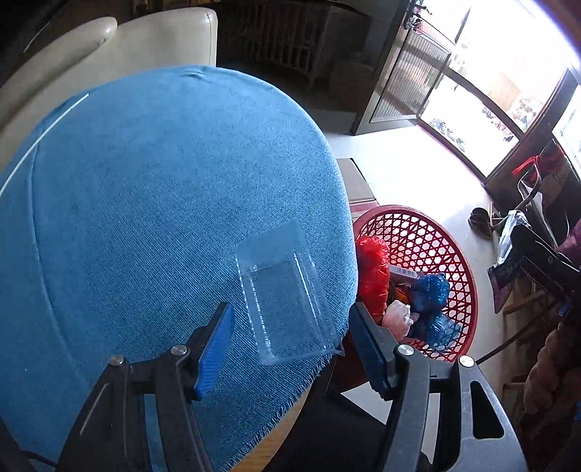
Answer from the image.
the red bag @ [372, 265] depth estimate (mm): 213
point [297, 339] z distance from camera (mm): 148
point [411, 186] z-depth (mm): 1191
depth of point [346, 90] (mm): 1439
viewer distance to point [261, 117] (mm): 261
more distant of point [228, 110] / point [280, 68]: point [280, 68]
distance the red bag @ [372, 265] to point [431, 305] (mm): 154
